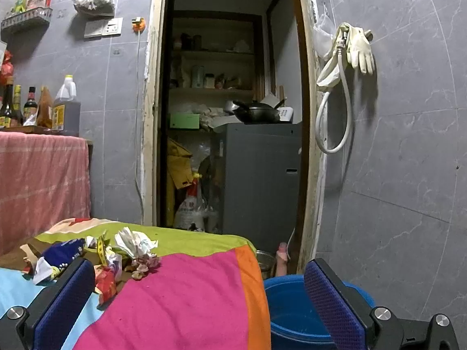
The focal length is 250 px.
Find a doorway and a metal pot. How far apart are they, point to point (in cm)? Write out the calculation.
Doorway: pixel (225, 28), depth ≈ 208.9 cm
Metal pot: pixel (256, 113), depth ≈ 151.4 cm
Difference across the image ≈ 108.7 cm
Depth difference = 208.9 - 151.4 = 57.5 cm
Total distance = √(difference across the image² + depth difference²) = √(108.7² + 57.5²) = 123.0 cm
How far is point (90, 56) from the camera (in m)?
0.89
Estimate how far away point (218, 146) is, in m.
1.50
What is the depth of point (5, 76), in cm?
79.7
